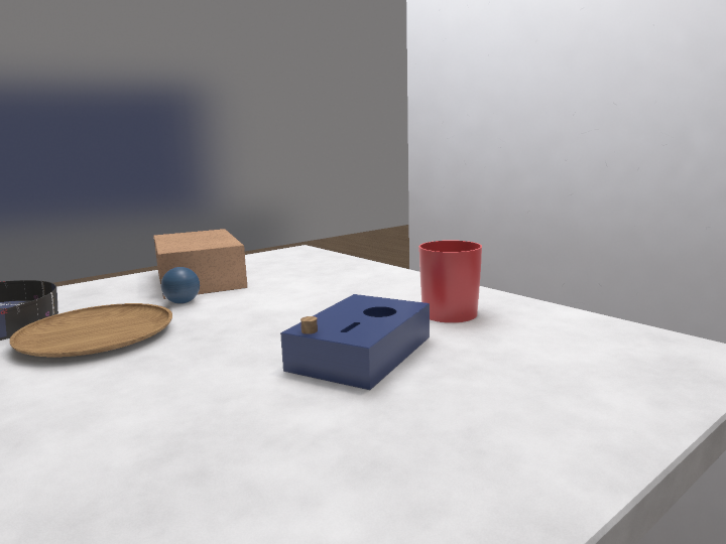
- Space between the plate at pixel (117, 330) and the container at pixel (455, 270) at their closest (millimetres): 251
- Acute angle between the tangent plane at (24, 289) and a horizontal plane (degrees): 85
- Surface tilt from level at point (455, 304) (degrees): 87
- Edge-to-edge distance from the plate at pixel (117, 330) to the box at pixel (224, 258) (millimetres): 54
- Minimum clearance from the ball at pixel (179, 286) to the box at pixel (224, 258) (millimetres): 6
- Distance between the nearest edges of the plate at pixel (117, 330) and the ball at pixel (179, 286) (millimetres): 25
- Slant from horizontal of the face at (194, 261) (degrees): 90
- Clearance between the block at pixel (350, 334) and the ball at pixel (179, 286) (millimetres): 204
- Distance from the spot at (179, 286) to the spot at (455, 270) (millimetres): 307
